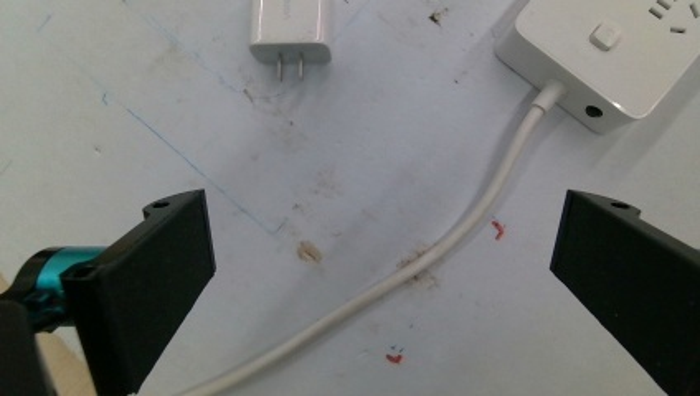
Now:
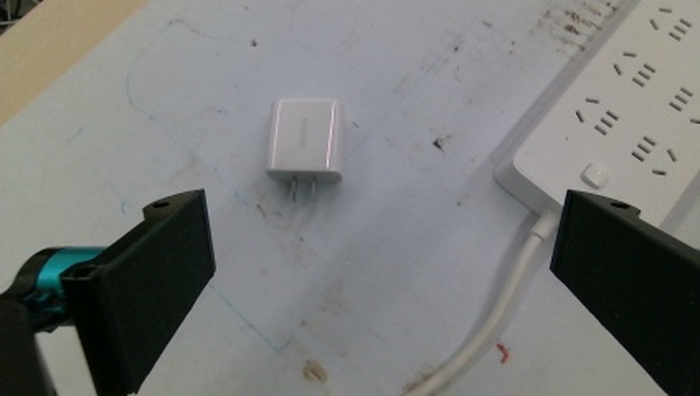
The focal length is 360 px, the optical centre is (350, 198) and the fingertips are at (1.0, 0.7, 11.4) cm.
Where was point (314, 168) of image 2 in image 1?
[300, 40]
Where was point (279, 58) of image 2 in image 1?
out of view
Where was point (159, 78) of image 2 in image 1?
out of view
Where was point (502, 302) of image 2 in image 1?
[499, 178]
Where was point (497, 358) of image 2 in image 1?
[492, 235]
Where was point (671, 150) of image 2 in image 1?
[693, 5]
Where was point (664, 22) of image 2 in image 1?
out of view
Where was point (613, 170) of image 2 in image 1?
[626, 30]
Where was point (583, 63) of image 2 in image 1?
out of view
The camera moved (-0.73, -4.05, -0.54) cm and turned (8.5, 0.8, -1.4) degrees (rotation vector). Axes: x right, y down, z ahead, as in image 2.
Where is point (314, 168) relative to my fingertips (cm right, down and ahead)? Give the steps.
Match in image 1: (300, 40)
Lens distortion: small
With the camera's turn undone = (300, 40) rotated by (-8.5, -0.8, 1.4) degrees = (301, 99)
Parallax in y = 99 - 168 = -69 px
Pixels from centre = 99 - 198 = -99 px
Depth = (focal length × move down - pixels from centre × move ahead) / parallax = (360 × (-4.05) - (-99) × (-0.54)) / (-69) = (-1458 - 53.46) / (-69) = -1511.46 / (-69) = 21.9 cm
Right of the camera = (x - centre x) × depth / focal length = (314 - 350) × 21.9 / 360 = -2.2 cm
Down from the camera = (y - centre y) × depth / focal length = (168 - 198) × 21.9 / 360 = -1.8 cm
Offset = (right, down, depth) - fingertips = (-2.2, -1.8, 21.9) - (1.0, 0.7, 11.4) = (-3.2, -2.5, 10.5) cm
Between the fingers? no
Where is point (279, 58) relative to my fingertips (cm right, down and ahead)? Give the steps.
Match in image 1: out of view, so can't triangulate
Depth ≈ 26.4 cm
Right of the camera = (x - centre x) × depth / focal length = (279 - 350) × 26.4 / 360 = -5.2 cm
Down from the camera = (y - centre y) × depth / focal length = (58 - 198) × 26.4 / 360 = -10.3 cm
Offset = (right, down, depth) - fingertips = (-5.2, -10.3, 26.4) - (1.0, 0.7, 11.4) = (-6.2, -11.0, 15.0) cm
Between the fingers? no
